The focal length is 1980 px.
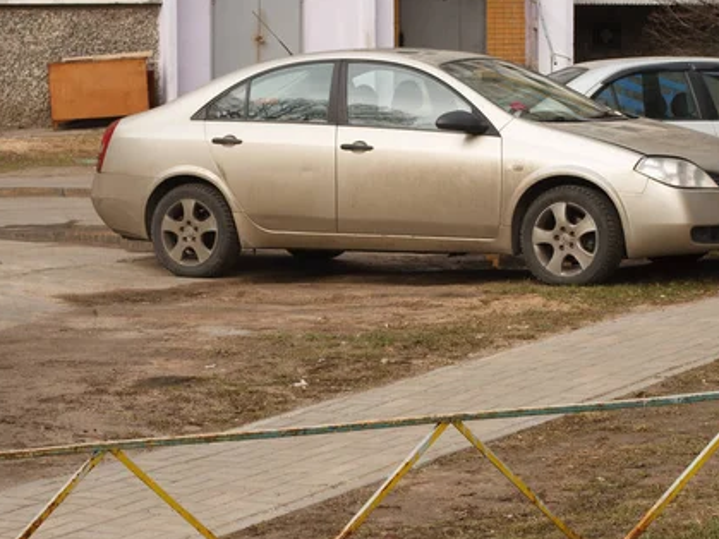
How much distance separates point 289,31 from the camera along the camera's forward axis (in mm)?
29341

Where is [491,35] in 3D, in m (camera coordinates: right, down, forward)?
(2.03, -3.60, 30.45)

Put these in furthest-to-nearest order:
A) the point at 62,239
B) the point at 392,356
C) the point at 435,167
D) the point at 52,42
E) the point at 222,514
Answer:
1. the point at 52,42
2. the point at 62,239
3. the point at 435,167
4. the point at 392,356
5. the point at 222,514

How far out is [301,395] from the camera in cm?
944

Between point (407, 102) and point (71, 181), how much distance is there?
1062 cm

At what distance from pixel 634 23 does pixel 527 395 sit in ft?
78.7

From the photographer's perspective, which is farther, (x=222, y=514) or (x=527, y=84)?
(x=527, y=84)

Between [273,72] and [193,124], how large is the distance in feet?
2.14

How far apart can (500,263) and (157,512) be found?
746 centimetres

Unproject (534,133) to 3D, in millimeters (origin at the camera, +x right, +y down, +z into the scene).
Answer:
(1106, -863, 12548)

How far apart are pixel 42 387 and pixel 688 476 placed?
14.4 ft

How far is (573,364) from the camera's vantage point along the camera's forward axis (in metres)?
9.99

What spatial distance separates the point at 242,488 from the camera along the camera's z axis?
24.5 feet

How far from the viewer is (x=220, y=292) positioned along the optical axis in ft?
42.8

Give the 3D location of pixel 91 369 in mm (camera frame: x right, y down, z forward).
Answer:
(-1372, 515, 10103)

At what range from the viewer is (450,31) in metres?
30.6

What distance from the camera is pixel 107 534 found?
22.0ft

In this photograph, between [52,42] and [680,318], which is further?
[52,42]

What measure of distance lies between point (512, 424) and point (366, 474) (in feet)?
3.44

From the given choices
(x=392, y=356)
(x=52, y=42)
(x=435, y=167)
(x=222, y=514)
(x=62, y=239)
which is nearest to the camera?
(x=222, y=514)

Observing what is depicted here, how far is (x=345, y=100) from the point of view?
1309 cm

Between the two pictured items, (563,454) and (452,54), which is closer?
(563,454)

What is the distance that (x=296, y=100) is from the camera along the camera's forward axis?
13.3 meters
